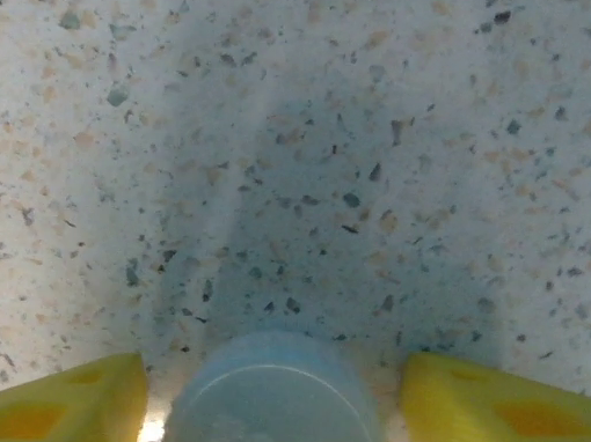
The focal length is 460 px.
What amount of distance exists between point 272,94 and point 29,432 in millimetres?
72

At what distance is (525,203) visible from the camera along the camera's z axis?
89 millimetres

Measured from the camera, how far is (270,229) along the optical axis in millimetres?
91

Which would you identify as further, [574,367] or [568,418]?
[574,367]

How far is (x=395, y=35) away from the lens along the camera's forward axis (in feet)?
0.279

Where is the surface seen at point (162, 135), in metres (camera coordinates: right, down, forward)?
(-0.026, -0.017, 0.089)

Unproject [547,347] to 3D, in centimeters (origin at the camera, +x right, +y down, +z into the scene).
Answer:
(5.0, 2.5, 9.4)

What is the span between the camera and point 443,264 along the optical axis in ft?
0.300

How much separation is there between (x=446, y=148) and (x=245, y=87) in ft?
0.133

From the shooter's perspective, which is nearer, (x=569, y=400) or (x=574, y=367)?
(x=569, y=400)

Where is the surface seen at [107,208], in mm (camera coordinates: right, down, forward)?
(-39, -2, 91)

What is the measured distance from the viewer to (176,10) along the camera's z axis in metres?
0.085

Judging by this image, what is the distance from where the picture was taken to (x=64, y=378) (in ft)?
0.252

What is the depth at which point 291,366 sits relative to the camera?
0.074 m

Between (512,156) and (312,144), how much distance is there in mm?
38

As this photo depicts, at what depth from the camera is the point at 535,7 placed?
8.4 cm

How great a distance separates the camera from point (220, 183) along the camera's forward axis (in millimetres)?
90

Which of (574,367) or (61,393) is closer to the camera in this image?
(61,393)

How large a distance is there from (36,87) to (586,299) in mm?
117

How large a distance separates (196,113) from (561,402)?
0.260ft

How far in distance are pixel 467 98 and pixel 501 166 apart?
0.57 inches
